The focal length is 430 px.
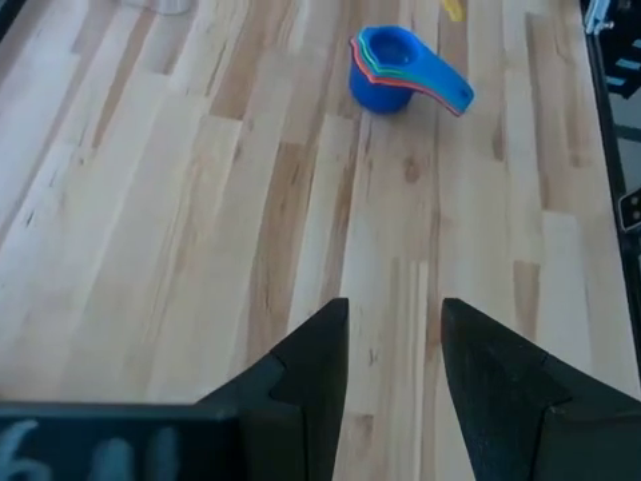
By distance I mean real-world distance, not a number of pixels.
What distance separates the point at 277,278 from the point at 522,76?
439 millimetres

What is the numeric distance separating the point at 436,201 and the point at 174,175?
283mm

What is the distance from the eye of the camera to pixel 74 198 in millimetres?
447

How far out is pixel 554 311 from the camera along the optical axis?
43.6 cm

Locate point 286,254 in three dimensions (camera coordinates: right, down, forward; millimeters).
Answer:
(-33, 14, 440)

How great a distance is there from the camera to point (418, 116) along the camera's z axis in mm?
526

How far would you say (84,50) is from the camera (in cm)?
52.2

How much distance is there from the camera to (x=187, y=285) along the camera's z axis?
1.379 feet

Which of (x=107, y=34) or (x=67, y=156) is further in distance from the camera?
(x=107, y=34)

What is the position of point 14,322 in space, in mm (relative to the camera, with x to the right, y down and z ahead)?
(-263, 71, 396)

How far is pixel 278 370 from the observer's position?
0.07 metres

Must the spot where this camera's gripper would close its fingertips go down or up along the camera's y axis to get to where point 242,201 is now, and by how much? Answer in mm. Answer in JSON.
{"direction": "up", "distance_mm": 61}

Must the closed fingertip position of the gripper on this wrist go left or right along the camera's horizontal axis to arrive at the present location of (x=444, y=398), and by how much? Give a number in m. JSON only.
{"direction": "right", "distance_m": 0.095}

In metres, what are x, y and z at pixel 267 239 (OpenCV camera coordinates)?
(-0.052, -0.001, 0.445)

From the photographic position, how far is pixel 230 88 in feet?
1.70

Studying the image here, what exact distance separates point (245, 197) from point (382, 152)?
0.17m

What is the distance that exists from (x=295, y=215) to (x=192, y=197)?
10.6cm

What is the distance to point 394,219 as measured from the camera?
465 millimetres

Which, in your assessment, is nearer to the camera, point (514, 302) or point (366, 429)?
point (366, 429)

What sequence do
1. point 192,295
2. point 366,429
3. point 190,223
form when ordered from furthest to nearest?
point 190,223, point 192,295, point 366,429

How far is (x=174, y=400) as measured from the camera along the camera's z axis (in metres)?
0.38

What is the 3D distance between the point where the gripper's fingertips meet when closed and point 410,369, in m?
0.32

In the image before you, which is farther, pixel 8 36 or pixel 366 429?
pixel 8 36

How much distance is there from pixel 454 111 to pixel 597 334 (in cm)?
28.7

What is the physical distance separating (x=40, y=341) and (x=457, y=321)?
0.41 meters

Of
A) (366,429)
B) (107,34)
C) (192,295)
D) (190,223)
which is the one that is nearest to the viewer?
(366,429)

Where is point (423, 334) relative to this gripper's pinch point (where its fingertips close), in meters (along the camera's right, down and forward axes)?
(0.081, 0.072, 0.308)
